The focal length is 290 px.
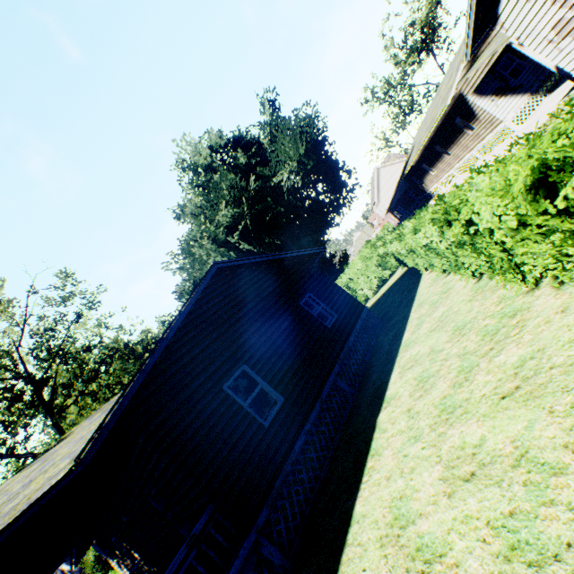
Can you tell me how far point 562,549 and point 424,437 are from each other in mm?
2682

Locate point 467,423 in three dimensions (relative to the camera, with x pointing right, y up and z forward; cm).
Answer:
(281, -213, 446)

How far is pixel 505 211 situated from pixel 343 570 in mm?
5829

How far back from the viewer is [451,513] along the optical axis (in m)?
3.63

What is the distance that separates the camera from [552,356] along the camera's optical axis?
397cm

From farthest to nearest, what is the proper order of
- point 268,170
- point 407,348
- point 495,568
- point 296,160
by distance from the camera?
point 268,170
point 296,160
point 407,348
point 495,568

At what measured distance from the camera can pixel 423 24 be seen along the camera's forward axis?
36.9 m

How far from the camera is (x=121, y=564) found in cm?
1625

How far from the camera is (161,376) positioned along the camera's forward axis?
7289 mm

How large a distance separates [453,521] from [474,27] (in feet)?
49.4

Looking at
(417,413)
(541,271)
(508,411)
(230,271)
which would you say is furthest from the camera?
(230,271)

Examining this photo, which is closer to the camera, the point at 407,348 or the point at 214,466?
the point at 214,466

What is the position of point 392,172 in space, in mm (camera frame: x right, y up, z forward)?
(21240, 23047, 57844)

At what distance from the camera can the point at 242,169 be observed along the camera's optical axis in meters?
35.2

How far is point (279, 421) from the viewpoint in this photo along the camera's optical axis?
311 inches

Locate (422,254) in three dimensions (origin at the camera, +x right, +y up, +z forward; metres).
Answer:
(4.53, 1.09, 9.58)

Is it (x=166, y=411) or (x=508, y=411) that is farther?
(x=166, y=411)

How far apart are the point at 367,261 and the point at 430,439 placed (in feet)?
60.1

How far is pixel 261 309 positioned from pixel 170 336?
3.67m

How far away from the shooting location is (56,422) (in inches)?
882

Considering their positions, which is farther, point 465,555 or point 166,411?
point 166,411

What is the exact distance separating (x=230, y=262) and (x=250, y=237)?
1973cm

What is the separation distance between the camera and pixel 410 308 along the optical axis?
37.6ft
